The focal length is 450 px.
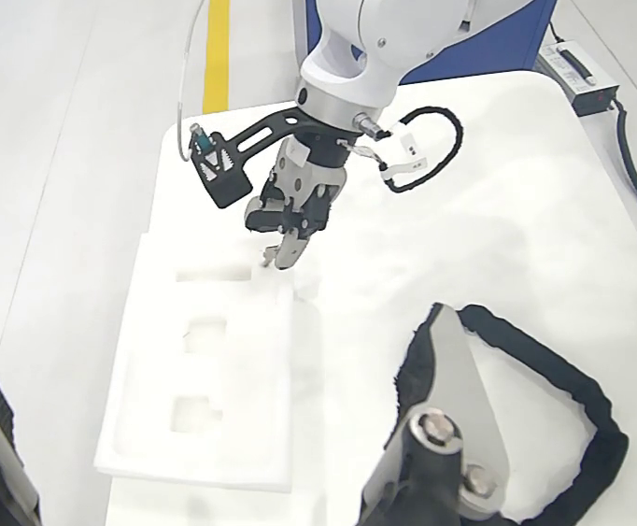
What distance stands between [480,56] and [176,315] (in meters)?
1.207

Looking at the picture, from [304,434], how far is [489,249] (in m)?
0.312

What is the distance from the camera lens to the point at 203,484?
1.343 feet

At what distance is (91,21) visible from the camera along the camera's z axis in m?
2.072

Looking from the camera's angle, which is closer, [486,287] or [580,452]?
[580,452]

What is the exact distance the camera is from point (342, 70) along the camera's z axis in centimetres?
37.6

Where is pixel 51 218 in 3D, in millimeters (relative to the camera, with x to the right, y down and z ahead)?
(-914, -164, 1399)

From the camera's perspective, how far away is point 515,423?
48.2 centimetres

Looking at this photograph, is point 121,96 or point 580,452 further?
point 121,96

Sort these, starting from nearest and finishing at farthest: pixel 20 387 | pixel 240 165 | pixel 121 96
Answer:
pixel 240 165
pixel 20 387
pixel 121 96

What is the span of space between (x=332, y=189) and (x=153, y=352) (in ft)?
0.873

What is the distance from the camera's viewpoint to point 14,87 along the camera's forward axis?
183.2 cm

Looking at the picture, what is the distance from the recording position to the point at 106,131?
1626mm

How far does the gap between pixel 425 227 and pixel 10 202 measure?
59.97 inches

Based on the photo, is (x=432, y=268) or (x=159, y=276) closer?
(x=159, y=276)

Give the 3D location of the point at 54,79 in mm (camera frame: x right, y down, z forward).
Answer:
(-1181, -855, 1839)

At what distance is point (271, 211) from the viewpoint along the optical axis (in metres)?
0.468

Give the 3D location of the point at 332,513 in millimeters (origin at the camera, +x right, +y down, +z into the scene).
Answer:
(16, 238, 431)

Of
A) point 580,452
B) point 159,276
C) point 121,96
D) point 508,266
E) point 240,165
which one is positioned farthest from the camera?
point 121,96

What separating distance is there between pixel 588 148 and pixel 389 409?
446 mm

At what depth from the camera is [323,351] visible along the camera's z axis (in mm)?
523

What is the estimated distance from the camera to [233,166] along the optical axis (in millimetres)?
355

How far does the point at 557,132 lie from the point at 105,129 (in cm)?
151.7
